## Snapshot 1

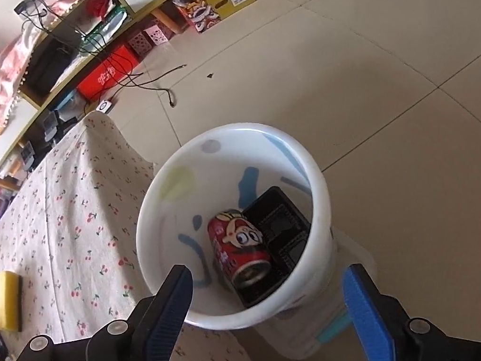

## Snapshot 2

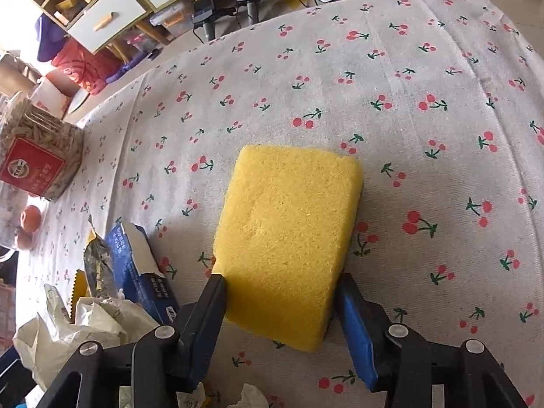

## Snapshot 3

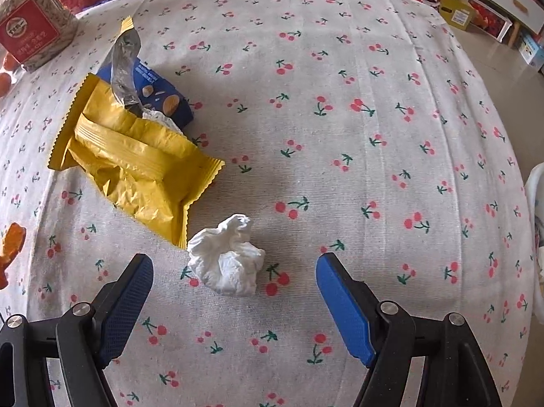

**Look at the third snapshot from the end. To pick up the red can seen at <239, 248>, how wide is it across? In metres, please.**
The physical width of the red can seen at <239, 248> comes out to 0.065 m.

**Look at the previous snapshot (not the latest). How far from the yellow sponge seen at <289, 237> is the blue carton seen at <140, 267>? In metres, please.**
Between the blue carton seen at <140, 267> and the yellow sponge seen at <289, 237>, the distance is 0.100 m.

